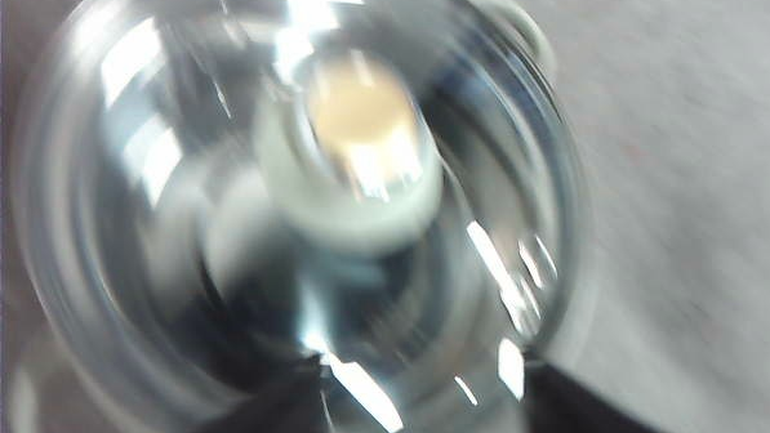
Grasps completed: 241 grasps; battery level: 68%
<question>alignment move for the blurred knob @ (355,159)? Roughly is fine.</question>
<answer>Left by 2 centimetres, then up by 3 centimetres</answer>
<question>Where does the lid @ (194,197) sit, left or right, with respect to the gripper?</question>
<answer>Left</answer>
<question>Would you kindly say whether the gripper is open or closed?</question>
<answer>The gripper appears to be open, with a gap between its dark fingertips.</answer>
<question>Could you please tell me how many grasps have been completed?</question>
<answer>241 grasps</answer>
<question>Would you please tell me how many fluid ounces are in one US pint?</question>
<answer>16 fluid ounces</answer>
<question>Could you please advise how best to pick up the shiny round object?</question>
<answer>Grip it gently by its knob</answer>
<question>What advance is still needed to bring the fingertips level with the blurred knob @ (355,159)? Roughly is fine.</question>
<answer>About 9 centimetres</answer>
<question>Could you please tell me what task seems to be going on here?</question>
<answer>Possibly handling a pot lid</answer>
